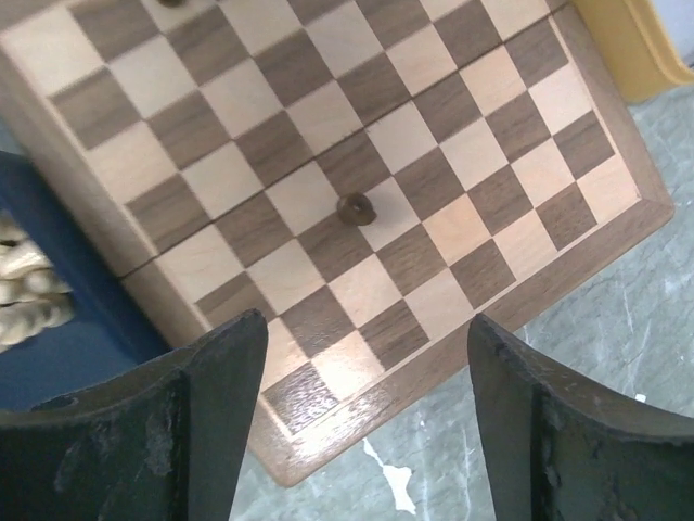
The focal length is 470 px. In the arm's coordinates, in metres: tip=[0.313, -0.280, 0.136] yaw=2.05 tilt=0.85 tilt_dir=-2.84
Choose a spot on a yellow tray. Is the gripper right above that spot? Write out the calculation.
Yellow tray: pixel (648, 70)
Going straight down, the gripper lands at: (336, 285)
Offset right in the picture ≈ 0.173 m
Offset up in the picture ≈ 0.122 m
Picture right, in the arm's axes = (cos(yaw), sin(yaw)) = (cos(2.05), sin(2.05)) = (-0.461, 0.887)
Picture up, in the arm's axes = (-sin(yaw), cos(yaw)) = (-0.887, -0.461)
Move = offset right × picture right + offset up × picture up = 0.173 × (-0.461, 0.887) + 0.122 × (-0.887, -0.461) = (-0.188, 0.097) m
New position = tip + move = (0.313, -0.280) + (-0.188, 0.097) = (0.125, -0.183) m
Distance to move = √((-0.188)² + 0.097²) = 0.212 m
Lined up (within 0.02 m)? 0.212 ≥ 0.02, so no
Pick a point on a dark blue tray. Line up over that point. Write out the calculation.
Dark blue tray: pixel (84, 352)
Going straight down, the gripper lands at: (336, 285)
Offset right in the picture ≈ -0.136 m
Offset up in the picture ≈ -0.038 m
Picture right, in the arm's axes = (cos(yaw), sin(yaw)) = (cos(2.05), sin(2.05)) = (-0.461, 0.887)
Picture up, in the arm's axes = (-sin(yaw), cos(yaw)) = (-0.887, -0.461)
Move = offset right × picture right + offset up × picture up = -0.136 × (-0.461, 0.887) + (-0.038) × (-0.887, -0.461) = (0.096, -0.103) m
New position = tip + move = (0.313, -0.280) + (0.096, -0.103) = (0.409, -0.383) m
Distance to move = √(0.096² + (-0.103)²) = 0.141 m
Lined up already (within 0.02 m)? 0.141 ≥ 0.02, so no
